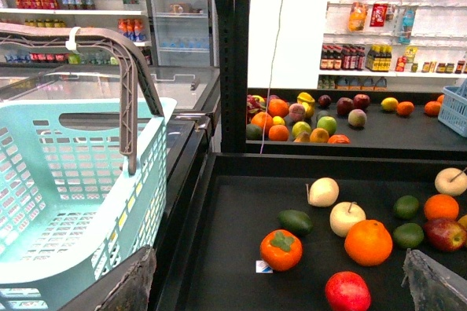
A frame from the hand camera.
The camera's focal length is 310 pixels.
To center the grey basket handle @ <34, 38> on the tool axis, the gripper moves 209 millimetres to the left and 48 millimetres up.
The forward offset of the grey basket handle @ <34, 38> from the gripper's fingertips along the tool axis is 242 millimetres.
